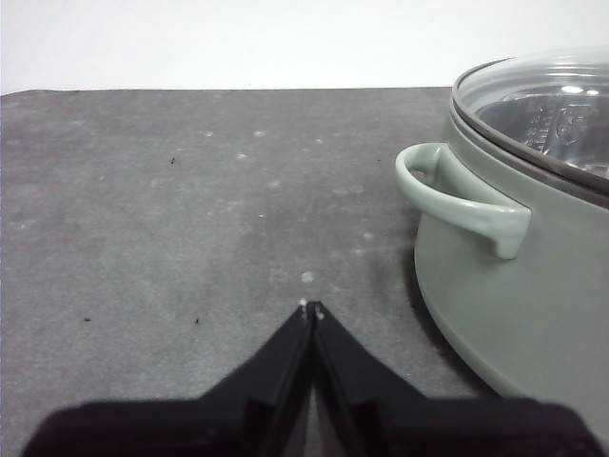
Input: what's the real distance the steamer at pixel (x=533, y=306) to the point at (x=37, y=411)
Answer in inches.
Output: 10.1 inches.
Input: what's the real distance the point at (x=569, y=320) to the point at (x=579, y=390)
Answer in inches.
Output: 1.2 inches.
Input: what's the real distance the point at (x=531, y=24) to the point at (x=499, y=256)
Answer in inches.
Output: 26.6 inches.
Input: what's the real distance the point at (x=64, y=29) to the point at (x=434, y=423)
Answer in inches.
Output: 31.7 inches.
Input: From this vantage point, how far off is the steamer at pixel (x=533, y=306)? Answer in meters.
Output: 0.182 meters.
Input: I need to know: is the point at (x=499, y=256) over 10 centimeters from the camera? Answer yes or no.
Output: Yes.
